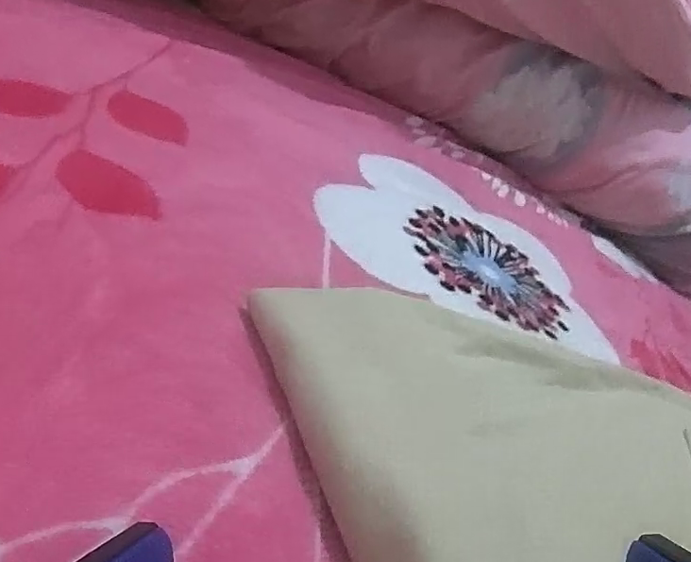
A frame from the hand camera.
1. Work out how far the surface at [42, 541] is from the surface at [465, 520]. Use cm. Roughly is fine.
Roughly 12 cm.
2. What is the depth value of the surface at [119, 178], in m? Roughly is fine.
Close to 0.28 m.
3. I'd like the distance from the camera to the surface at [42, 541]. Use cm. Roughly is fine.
Close to 13 cm.
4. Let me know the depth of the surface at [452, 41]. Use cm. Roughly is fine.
That's 60 cm.
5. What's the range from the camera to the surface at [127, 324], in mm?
The surface at [127, 324] sits about 206 mm away.
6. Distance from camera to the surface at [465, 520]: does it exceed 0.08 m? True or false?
true
